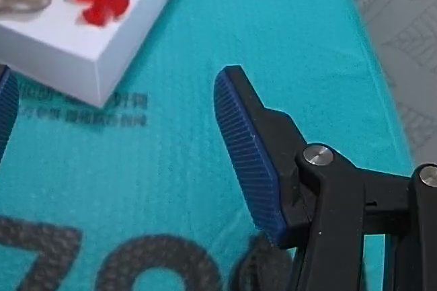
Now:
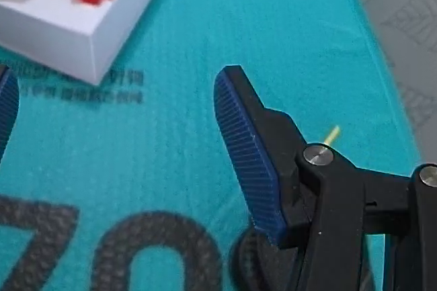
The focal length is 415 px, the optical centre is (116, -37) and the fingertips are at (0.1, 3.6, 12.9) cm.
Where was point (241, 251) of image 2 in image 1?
[241, 274]
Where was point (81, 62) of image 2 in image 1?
[85, 85]
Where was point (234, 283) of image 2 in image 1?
out of view
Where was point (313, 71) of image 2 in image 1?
[315, 95]
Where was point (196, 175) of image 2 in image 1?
[198, 199]
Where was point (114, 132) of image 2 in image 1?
[118, 155]
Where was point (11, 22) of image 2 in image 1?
[16, 43]
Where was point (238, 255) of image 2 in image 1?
[238, 277]
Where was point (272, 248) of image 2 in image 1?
[272, 267]
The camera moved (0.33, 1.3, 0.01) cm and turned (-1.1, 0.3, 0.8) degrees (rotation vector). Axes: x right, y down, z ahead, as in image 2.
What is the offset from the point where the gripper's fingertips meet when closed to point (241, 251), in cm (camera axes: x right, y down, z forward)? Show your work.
Same point in image 1: (241, 274)
Lens distortion: too large to triangulate
Estimated depth ≈ 20.9 cm
Right of the camera ≈ 8.0 cm
Down from the camera ≈ 18.4 cm
Offset = (right, down, depth) − fingertips = (8.0, 18.4, 20.9) − (0.1, 3.6, 12.9) = (7.9, 14.8, 8.0) cm
If I closed now, would that point be between the fingertips? no
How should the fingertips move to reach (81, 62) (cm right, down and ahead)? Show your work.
Same point in image 1: (85, 85)
Lens distortion: too large to triangulate
Estimated depth ≈ 31.8 cm
Right of the camera ≈ -2.8 cm
Down from the camera ≈ 7.8 cm
Offset = (right, down, depth) − fingertips = (-2.8, 7.8, 31.8) − (0.1, 3.6, 12.9) = (-2.9, 4.2, 18.9) cm
If I closed now, would that point be between the fingertips? no
